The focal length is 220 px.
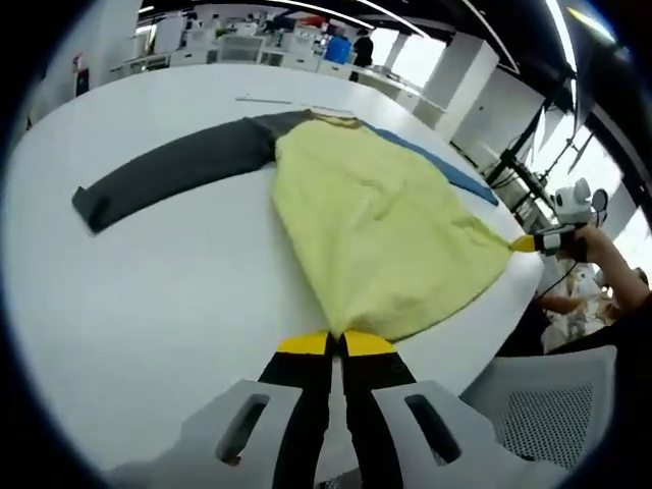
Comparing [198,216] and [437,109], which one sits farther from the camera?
[437,109]

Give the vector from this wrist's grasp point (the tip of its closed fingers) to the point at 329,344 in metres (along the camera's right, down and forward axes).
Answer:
(0.000, 0.000, -0.029)

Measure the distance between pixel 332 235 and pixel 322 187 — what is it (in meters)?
0.07

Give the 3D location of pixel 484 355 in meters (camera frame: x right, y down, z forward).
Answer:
(0.169, 0.131, 0.175)

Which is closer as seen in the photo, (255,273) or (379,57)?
(255,273)

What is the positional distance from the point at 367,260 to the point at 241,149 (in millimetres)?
212

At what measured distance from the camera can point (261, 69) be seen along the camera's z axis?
2.013ft

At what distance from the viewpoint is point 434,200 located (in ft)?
1.04

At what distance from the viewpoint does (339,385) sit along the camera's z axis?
12.5cm

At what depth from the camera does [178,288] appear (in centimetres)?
12.6

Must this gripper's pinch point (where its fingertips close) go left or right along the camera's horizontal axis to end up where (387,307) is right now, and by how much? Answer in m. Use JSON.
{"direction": "right", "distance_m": 0.042}

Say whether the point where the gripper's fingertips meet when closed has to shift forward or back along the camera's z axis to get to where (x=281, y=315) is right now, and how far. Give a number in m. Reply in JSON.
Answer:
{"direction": "forward", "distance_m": 0.021}

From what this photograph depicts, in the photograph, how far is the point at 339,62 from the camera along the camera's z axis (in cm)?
195.1

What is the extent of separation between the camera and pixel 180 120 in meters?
0.25

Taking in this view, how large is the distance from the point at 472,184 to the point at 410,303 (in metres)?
0.47

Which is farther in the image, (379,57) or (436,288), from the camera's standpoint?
(379,57)

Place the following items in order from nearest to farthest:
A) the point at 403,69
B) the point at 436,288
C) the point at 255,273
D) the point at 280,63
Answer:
the point at 255,273 < the point at 436,288 < the point at 280,63 < the point at 403,69

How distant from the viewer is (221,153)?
0.23 metres

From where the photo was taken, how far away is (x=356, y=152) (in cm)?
32.6

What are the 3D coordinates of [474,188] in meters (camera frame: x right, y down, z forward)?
(0.360, -0.131, 0.466)

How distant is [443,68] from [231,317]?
510.6 cm

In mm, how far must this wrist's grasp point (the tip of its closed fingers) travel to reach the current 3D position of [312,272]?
42

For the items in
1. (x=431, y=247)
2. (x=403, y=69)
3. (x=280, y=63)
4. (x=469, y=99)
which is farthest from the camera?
(x=403, y=69)

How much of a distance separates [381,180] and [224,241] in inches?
8.50

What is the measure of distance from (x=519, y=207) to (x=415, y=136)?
1.41 metres

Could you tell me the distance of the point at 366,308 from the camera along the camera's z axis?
13.8 centimetres

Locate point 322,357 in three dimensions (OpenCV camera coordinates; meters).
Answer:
(-0.005, 0.050, 0.083)
